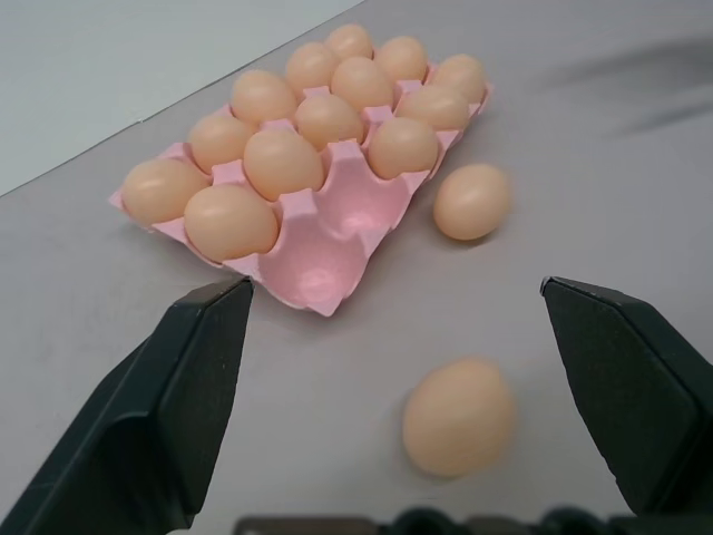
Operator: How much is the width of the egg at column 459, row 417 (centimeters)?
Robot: 4.0
